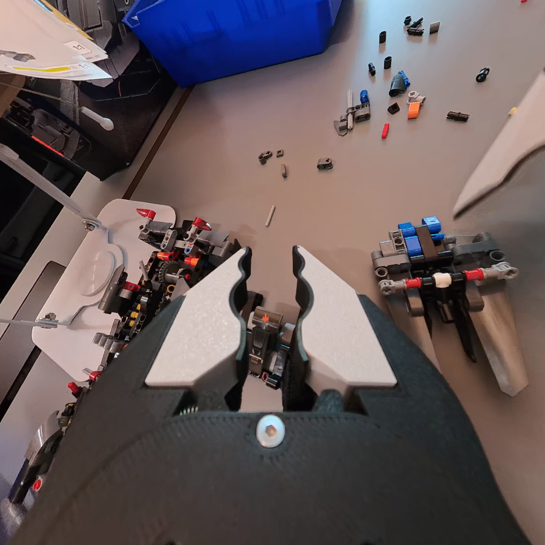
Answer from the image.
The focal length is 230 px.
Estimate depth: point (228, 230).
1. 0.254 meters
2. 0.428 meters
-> 1.
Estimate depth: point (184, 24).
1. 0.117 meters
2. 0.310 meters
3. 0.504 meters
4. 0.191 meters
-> 2.
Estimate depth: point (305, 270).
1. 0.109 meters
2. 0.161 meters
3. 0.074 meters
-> 1.
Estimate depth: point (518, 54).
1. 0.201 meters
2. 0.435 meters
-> 1.
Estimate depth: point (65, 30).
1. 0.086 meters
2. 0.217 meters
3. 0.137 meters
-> 2.
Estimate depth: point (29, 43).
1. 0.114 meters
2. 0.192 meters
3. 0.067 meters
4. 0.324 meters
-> 2.
